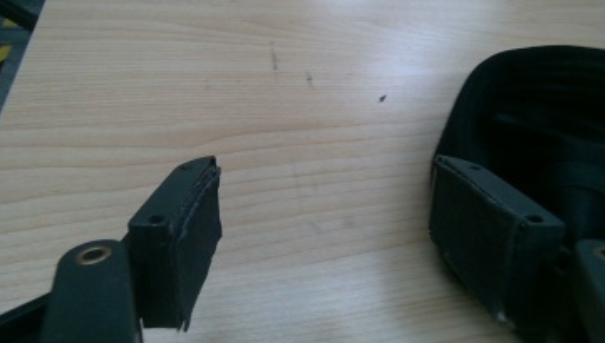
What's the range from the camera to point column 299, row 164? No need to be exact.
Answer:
19 cm, roughly.
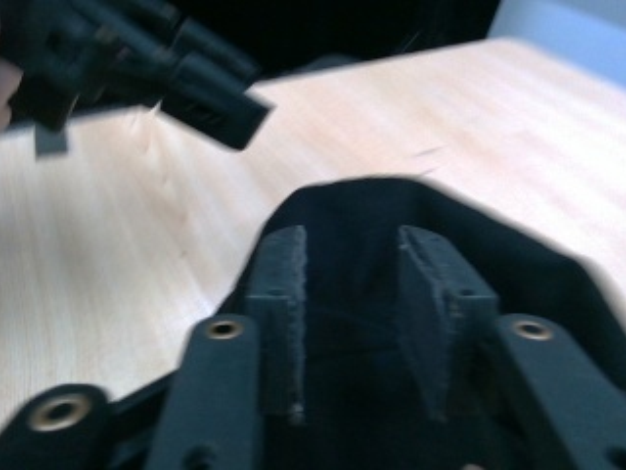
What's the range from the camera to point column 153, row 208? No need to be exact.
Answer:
26 cm, roughly.
